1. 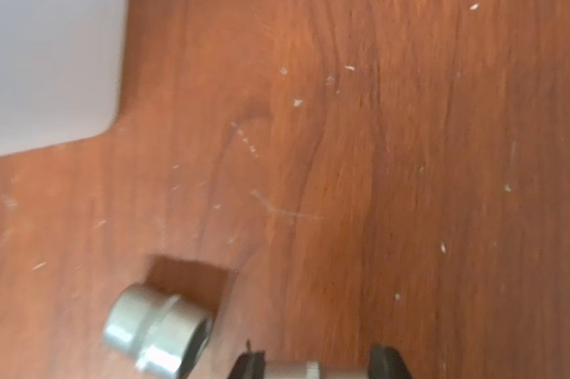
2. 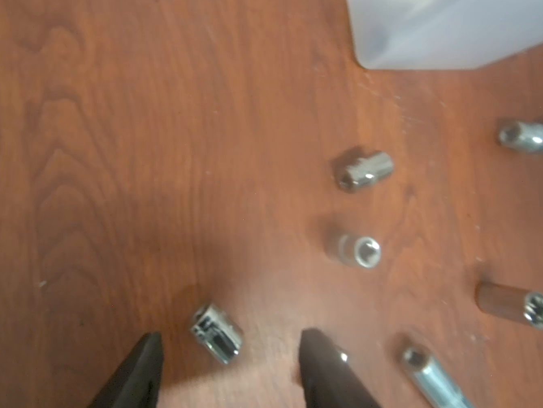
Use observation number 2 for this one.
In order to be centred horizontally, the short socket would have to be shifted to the left.
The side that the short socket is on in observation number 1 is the left.
